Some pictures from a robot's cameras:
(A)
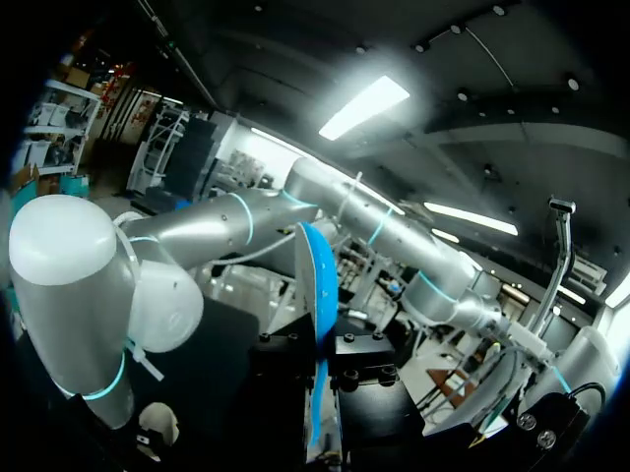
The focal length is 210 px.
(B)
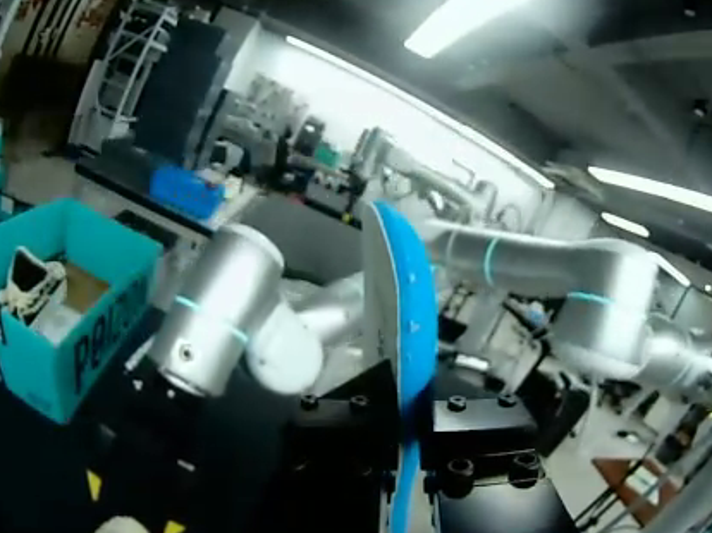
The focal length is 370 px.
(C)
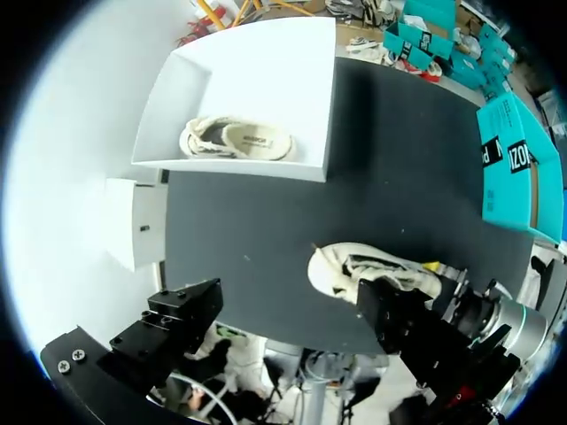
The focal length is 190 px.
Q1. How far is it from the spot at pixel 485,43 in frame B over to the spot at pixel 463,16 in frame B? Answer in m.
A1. 1.97 m

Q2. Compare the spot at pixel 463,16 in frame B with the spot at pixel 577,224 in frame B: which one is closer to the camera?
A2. the spot at pixel 463,16 in frame B

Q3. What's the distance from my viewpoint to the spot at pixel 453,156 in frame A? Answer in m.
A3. 2.92 m

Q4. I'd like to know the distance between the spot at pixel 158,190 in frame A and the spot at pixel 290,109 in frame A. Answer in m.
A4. 3.99 m

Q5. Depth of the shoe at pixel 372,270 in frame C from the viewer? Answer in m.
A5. 0.25 m

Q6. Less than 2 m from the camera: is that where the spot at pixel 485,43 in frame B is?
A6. no

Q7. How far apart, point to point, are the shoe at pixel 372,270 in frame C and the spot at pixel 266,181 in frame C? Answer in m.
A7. 0.25 m

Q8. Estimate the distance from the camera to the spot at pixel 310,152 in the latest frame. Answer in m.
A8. 0.33 m

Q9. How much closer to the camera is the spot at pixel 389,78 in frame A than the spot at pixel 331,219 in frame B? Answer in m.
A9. 1.36 m

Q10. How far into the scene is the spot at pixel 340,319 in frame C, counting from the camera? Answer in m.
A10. 0.35 m

